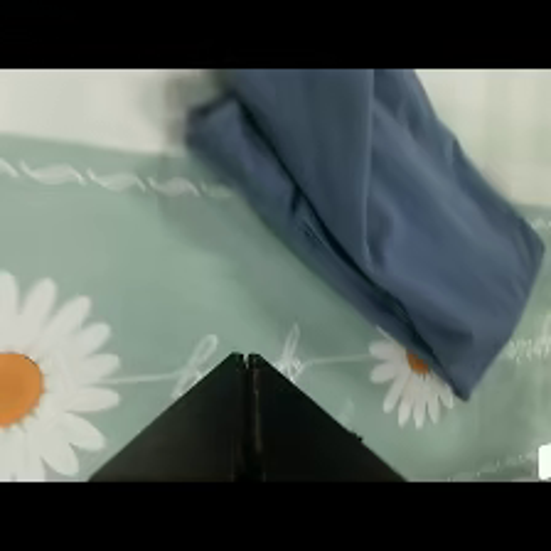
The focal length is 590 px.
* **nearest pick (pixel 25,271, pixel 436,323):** Pixel 25,271.
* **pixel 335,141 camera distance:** 0.367m.
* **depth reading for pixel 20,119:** 0.307m.
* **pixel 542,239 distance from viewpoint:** 0.562m.
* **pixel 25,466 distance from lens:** 0.301m.
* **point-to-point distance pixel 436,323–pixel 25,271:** 0.295m.
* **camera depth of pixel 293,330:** 0.399m.
